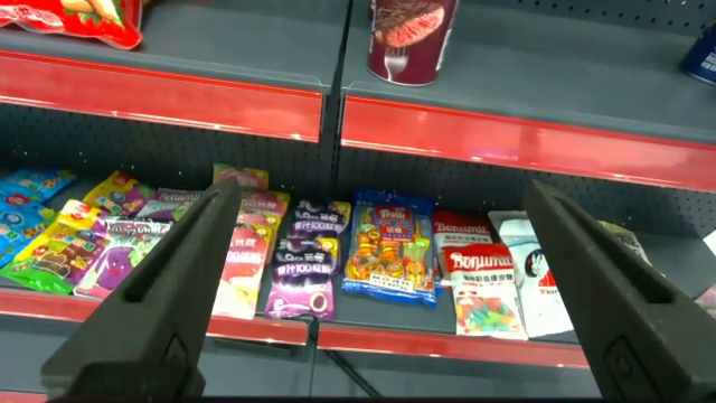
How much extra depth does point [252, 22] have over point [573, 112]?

6.8 centimeters.

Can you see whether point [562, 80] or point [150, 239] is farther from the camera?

Point [150, 239].

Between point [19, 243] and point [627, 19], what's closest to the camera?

Point [627, 19].

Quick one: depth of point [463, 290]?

63.8 centimeters.

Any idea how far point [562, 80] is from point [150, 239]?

65.3 centimeters.

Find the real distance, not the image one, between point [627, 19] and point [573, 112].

34.2 centimeters.

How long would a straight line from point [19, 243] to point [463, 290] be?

81.4 centimeters.

